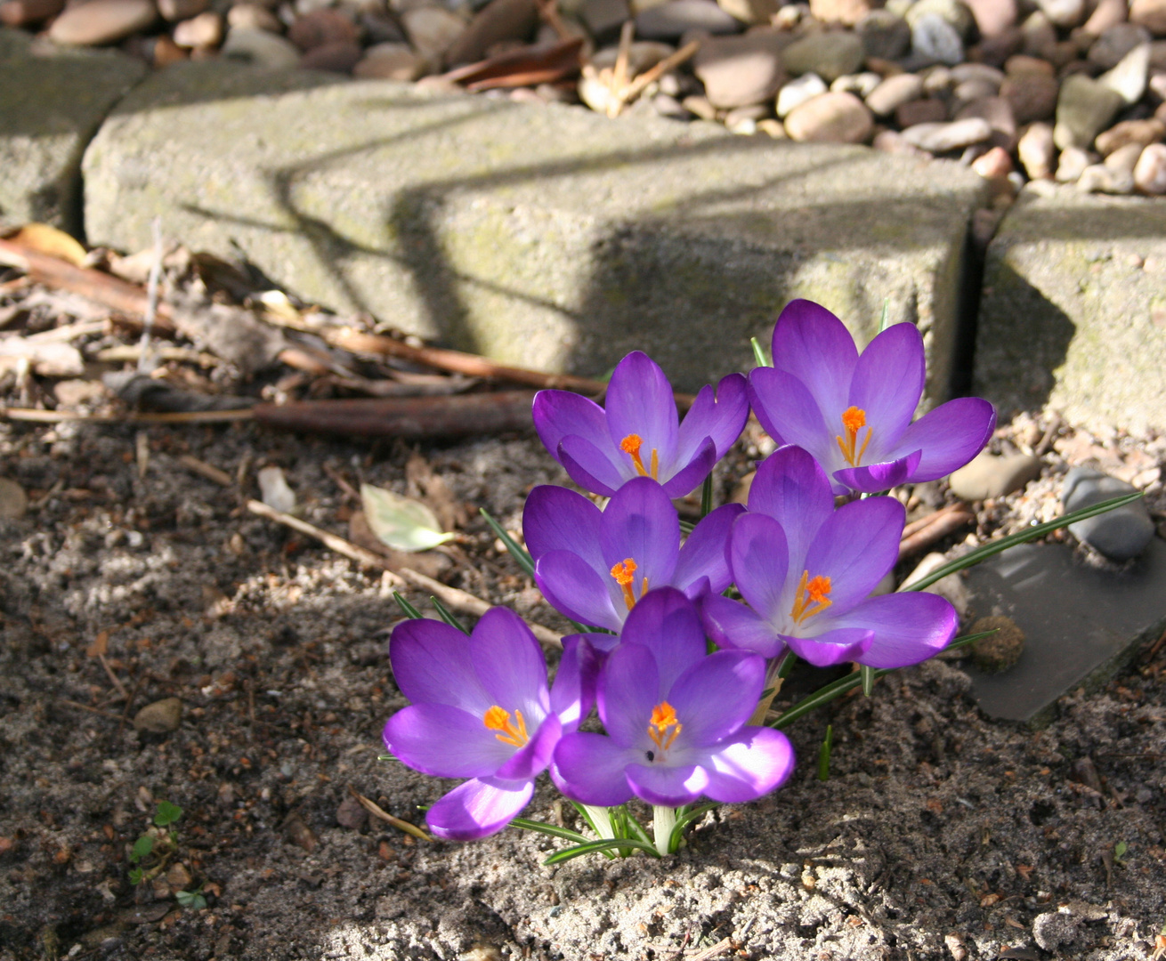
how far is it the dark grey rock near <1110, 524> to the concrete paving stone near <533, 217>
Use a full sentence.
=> The distance from the dark grey rock near <1110, 524> to the concrete paving stone near <533, 217> is 156 mm.
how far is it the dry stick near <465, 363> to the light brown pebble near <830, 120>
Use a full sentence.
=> The distance from the dry stick near <465, 363> to the light brown pebble near <830, 120> is 128 mm.
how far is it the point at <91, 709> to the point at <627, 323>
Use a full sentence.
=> The distance from the point at <91, 709> to the point at <627, 323> is 158 mm.
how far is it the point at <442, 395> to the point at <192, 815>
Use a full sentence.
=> The distance from the point at <442, 395> to the point at <192, 815> is 134 mm.
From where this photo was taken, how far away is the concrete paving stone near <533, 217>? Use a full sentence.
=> Judging by eye, the concrete paving stone near <533, 217> is 399 mm from the camera.
